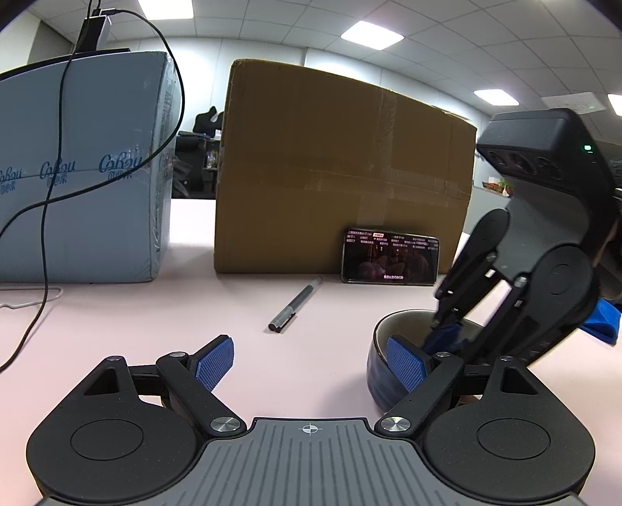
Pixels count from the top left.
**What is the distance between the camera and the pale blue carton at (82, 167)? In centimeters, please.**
I'd estimate 23.1 centimeters.

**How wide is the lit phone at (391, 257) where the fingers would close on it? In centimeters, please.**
That'd be about 7.5 centimeters.

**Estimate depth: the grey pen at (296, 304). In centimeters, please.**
31.0 centimeters, roughly.

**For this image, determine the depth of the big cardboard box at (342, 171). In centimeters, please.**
Close to 36.4 centimeters.

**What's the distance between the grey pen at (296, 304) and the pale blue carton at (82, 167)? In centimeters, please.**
I'd say 29.0 centimeters.

